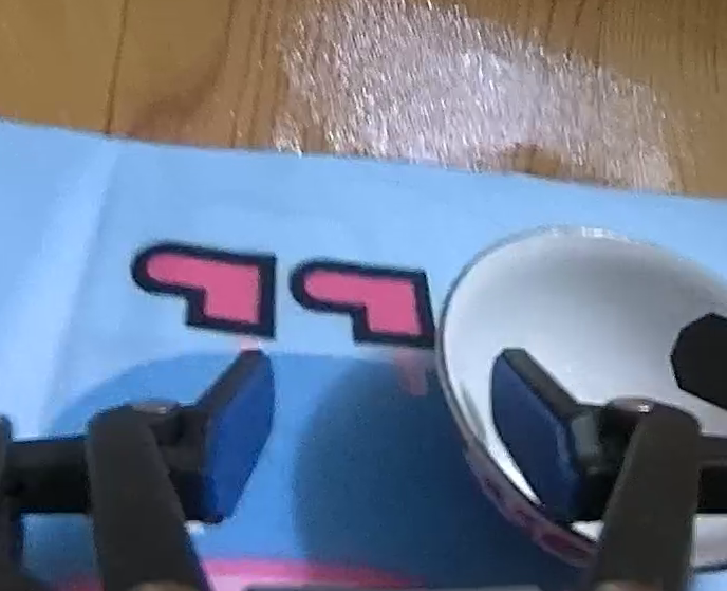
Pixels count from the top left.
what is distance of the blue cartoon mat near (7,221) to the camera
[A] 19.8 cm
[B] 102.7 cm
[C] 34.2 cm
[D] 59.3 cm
[A] 19.8 cm
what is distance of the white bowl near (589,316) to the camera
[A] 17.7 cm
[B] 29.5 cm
[A] 17.7 cm
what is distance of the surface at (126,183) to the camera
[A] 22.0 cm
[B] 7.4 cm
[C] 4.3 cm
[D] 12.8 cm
[A] 22.0 cm
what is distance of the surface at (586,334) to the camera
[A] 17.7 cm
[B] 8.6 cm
[A] 17.7 cm
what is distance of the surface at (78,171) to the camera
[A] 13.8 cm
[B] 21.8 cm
[B] 21.8 cm
